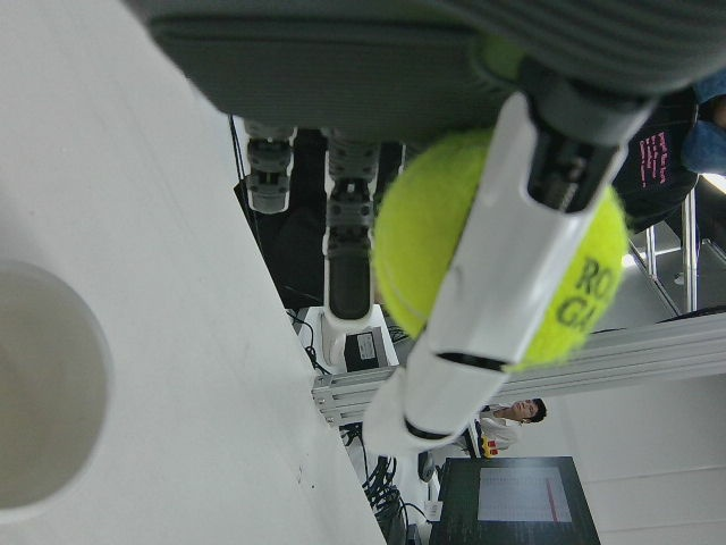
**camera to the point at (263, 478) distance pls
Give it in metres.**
0.527 m.

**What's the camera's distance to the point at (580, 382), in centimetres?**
65.3 cm.

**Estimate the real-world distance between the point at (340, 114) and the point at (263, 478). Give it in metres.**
0.507 m.

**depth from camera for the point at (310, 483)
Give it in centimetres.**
63.3 cm.

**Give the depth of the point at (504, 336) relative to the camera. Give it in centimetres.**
8.8 cm.

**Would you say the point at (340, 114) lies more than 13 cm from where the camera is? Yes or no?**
No.

